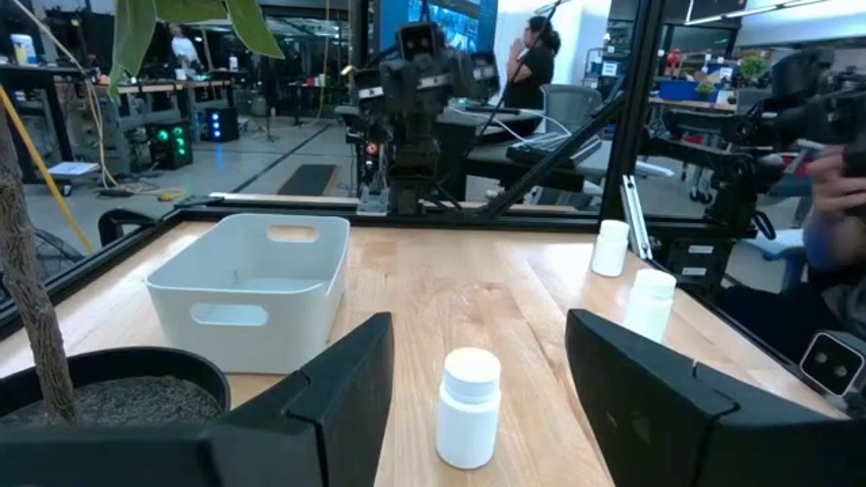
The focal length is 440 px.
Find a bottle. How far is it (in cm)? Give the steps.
Location: (470, 397)
Endpoints: (438, 406), (498, 410)
Span in the image = sqrt((498 - 438)**2 + (410 - 406)**2) = 60 px
True span ~ 3.9 cm
Distance from the camera = focal length * true span / span in the image = 440 * 3.9 / 60 = 28.6 cm
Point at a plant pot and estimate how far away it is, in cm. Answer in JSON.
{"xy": [103, 365], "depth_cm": 24.1}
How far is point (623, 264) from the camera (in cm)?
61.9
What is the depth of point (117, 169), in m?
3.678
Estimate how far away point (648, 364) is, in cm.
7.4
